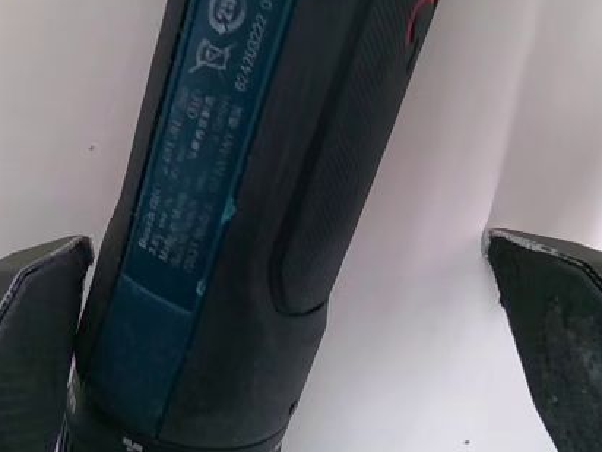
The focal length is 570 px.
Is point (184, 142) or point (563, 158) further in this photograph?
point (563, 158)

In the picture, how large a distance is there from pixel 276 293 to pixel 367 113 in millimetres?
28

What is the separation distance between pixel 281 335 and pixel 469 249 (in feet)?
0.15

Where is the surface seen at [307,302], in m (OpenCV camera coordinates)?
(0.001, 0.011, 0.088)

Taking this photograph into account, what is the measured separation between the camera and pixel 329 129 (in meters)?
0.07

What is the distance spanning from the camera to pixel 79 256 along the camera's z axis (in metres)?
0.09

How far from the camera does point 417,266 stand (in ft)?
0.37

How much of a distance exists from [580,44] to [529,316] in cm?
5.0

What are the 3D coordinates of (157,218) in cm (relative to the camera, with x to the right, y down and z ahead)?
(-2.0, -0.1, 7.9)

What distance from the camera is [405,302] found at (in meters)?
0.12

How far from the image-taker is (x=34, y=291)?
0.235 feet

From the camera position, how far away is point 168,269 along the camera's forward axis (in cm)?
8.0

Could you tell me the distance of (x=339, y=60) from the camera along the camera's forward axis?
0.236 feet

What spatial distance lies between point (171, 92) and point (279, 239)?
0.080 feet

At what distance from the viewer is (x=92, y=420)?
8.6 centimetres

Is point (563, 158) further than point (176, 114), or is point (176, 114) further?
point (563, 158)

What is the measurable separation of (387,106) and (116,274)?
1.80 inches

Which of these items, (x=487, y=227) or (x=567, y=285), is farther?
(x=487, y=227)

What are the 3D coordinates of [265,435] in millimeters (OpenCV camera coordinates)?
(-6, 34, 94)

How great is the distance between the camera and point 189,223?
77 millimetres

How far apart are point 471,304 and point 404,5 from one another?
0.204 ft
